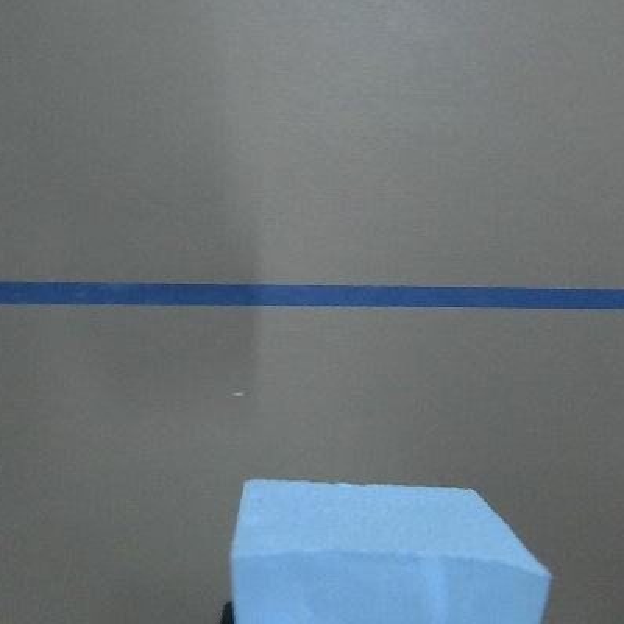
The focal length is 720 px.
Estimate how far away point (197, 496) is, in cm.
32.0
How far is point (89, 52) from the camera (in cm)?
33.2
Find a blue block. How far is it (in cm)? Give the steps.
Pixel: (325, 553)
Edge pixels: (231, 552), (529, 552)
Span in the image = 529 − 231 = 298 px
Actual span ≈ 5.9 cm
Depth = focal length × actual span ÷ span in the image = 720 × 5.9 ÷ 298 = 14.3 cm
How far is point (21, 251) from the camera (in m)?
0.319
